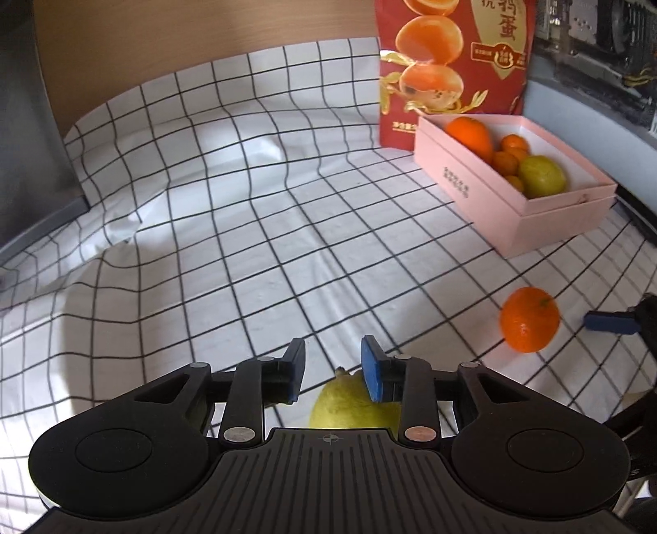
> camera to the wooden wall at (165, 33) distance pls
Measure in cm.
24.2
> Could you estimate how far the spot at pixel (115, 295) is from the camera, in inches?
9.5
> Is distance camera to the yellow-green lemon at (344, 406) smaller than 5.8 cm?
no
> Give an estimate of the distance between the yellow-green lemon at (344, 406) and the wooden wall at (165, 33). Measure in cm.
41.0
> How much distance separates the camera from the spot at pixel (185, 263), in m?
0.285
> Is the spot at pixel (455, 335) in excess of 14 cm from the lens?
yes
